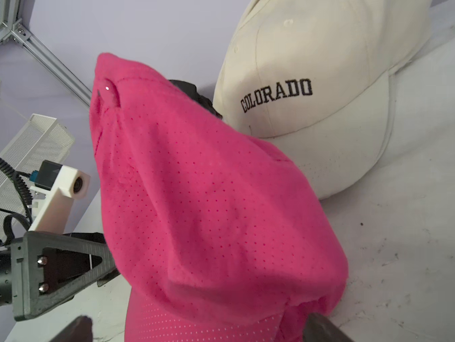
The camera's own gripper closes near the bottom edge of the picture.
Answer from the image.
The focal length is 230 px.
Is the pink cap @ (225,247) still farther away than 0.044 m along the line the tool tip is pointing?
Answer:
No
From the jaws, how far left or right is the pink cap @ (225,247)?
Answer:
Right 1.4 cm
